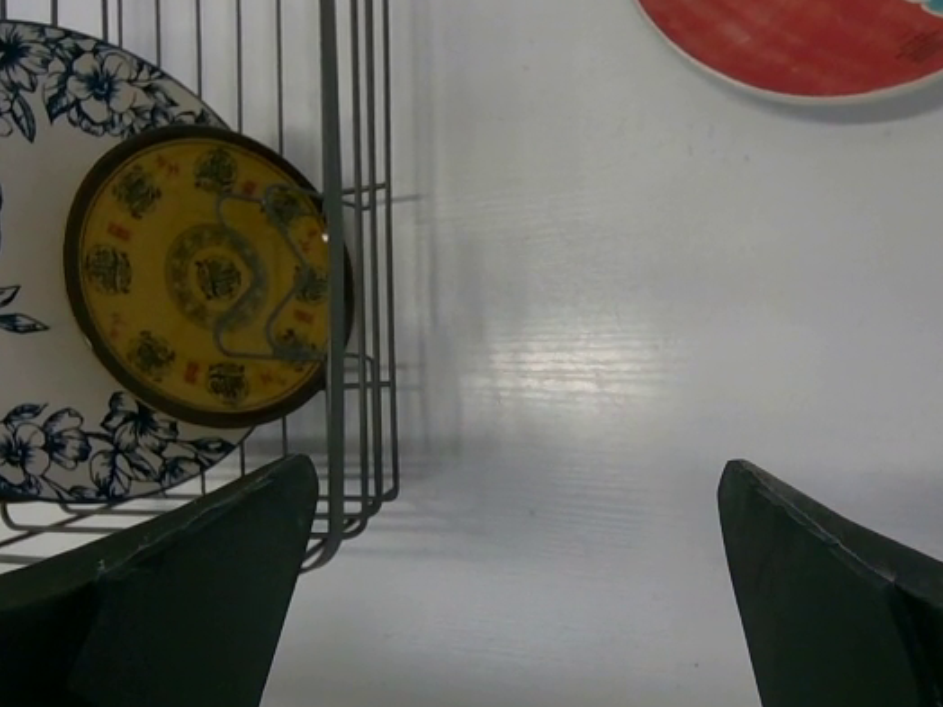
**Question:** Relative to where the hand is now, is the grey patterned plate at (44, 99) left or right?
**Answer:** Left

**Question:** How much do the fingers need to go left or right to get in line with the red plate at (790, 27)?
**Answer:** Right 120 millimeters

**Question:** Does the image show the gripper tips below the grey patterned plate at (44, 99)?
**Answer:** Yes

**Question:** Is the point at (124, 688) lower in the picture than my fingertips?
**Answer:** Yes

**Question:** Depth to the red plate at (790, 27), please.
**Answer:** 325 millimeters

